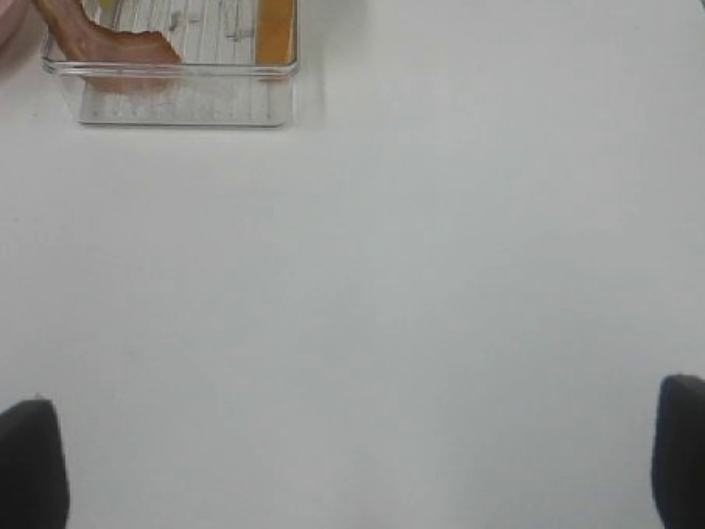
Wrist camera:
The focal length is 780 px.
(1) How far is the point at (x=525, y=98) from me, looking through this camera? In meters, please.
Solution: 0.48
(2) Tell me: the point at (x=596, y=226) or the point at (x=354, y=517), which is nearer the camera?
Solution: point at (x=354, y=517)
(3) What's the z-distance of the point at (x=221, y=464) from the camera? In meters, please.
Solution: 0.34
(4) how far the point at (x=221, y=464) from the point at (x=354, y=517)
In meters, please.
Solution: 0.06
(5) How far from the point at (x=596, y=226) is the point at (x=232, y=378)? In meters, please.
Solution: 0.21
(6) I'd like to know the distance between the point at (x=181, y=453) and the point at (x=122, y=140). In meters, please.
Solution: 0.19
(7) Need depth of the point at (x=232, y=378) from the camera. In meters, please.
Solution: 0.36
